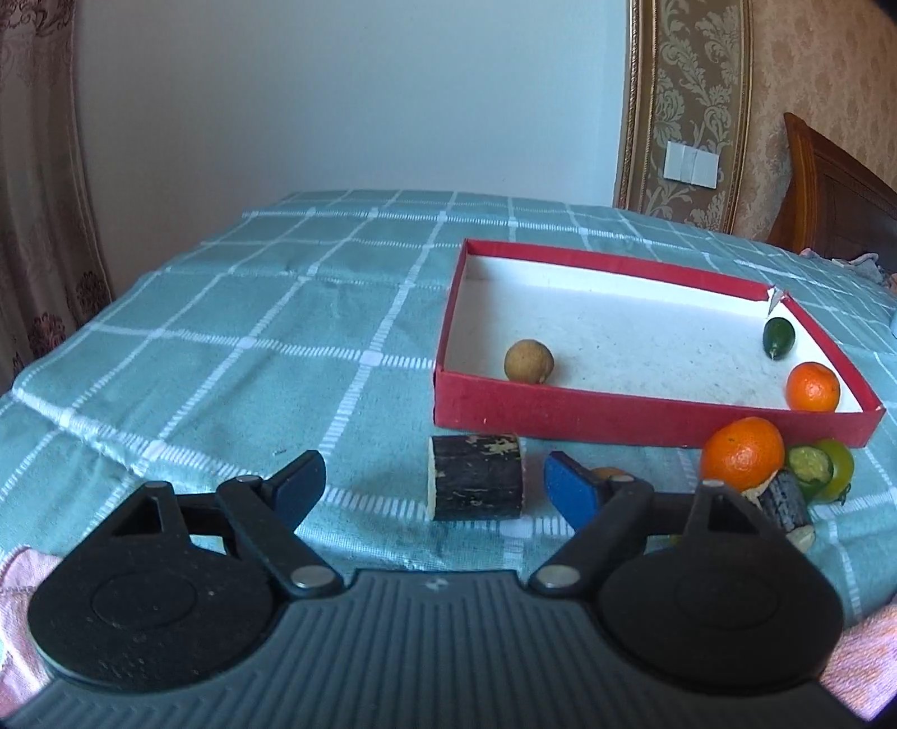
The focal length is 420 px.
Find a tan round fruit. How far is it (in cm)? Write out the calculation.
Location: (528, 362)
Edges: (503, 361), (554, 361)
Apparent size = 554 - 503 = 51 px
Actual size ≈ 2.7 cm
Depth = focal length * actual size / apparent size = 420 * 2.7 / 51 = 22.2 cm
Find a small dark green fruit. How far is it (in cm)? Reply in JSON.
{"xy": [777, 337], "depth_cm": 24.9}
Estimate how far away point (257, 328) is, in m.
0.28
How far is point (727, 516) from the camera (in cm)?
7.8
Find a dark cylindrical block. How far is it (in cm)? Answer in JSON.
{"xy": [476, 485], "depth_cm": 14.2}
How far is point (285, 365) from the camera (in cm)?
24.4
